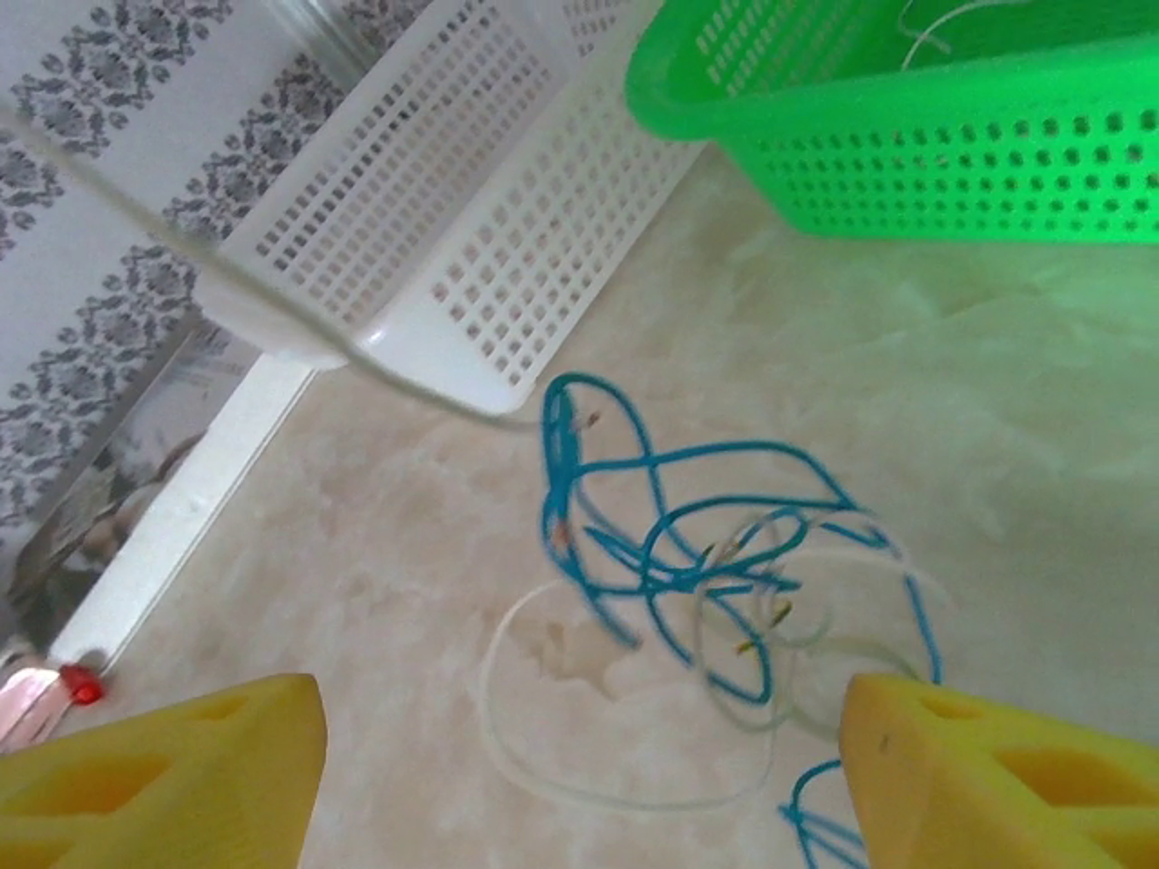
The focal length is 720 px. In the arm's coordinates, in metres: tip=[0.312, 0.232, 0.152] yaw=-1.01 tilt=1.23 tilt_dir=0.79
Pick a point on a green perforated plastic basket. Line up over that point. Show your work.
Green perforated plastic basket: at (906, 165)
Spot straight below the gripper: below the image
Offset right in the image ≈ 0.079 m
Offset up in the image ≈ 0.188 m
Image right, in the arm's axes = (cos(yaw), sin(yaw)) = (cos(-1.01), sin(-1.01)) = (0.532, -0.847)
Image up, in the arm's axes = (-sin(yaw), cos(yaw)) = (0.847, 0.532)
Move = offset right × image right + offset up × image up = 0.079 × (0.532, -0.847) + 0.188 × (0.847, 0.532) = (0.201, 0.033) m
New position = tip + move = (0.312, 0.232) + (0.201, 0.033) = (0.513, 0.265) m
Length of the move = √(0.201² + 0.033²) = 0.204 m
Already lined up (within 0.02 m)? 0.204 ≥ 0.02, so no
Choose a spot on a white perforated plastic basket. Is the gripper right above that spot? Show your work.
White perforated plastic basket: at (488, 238)
Spot straight below the gripper: below the image
Offset right in the image ≈ -0.071 m
Offset up in the image ≈ 0.223 m
Image right, in the arm's axes = (cos(yaw), sin(yaw)) = (cos(-1.01), sin(-1.01)) = (0.532, -0.847)
Image up, in the arm's axes = (-sin(yaw), cos(yaw)) = (0.847, 0.532)
Move = offset right × image right + offset up × image up = -0.071 × (0.532, -0.847) + 0.223 × (0.847, 0.532) = (0.151, 0.179) m
New position = tip + move = (0.312, 0.232) + (0.151, 0.179) = (0.463, 0.411) m
Length of the move = √(0.151² + 0.179²) = 0.234 m
Lined up (within 0.02 m)? 0.234 ≥ 0.02, so no
